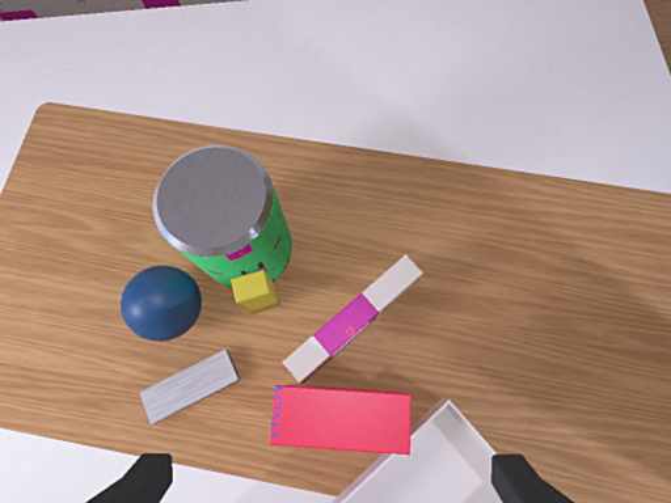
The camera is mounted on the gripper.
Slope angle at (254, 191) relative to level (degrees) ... 0
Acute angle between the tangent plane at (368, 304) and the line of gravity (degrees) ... 90
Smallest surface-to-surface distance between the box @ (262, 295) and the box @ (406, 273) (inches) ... 1.5
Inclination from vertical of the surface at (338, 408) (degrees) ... 90
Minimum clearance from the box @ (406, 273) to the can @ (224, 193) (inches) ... 2.3
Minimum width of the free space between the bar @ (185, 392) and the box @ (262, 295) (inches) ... 1.3
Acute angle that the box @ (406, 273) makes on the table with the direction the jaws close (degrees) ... 41
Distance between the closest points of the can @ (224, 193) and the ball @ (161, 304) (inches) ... 0.4
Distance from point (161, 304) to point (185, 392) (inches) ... 2.9
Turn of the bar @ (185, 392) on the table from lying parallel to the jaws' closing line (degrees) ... 27
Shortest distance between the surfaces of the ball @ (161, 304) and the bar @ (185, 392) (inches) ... 1.0
